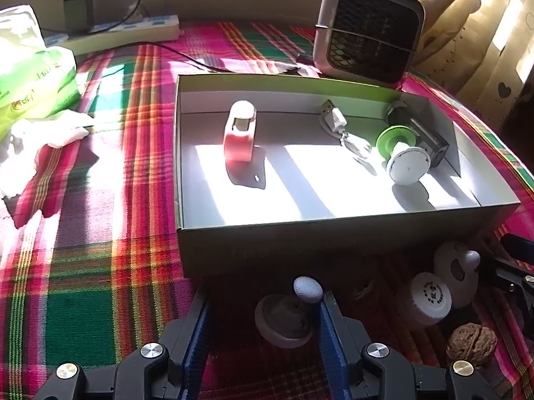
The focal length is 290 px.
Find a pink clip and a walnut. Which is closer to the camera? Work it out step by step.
Pink clip: at (240, 123), depth: about 18.5 cm
Walnut: at (473, 341), depth: about 10.3 cm
Comparison: 10.3 < 18.5
Answer: walnut
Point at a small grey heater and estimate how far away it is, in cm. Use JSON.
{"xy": [370, 22], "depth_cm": 25.0}
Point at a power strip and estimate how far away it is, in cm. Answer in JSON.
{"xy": [153, 28], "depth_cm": 32.6}
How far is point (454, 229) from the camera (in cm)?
15.5
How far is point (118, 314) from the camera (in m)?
0.117
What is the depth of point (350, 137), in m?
0.212
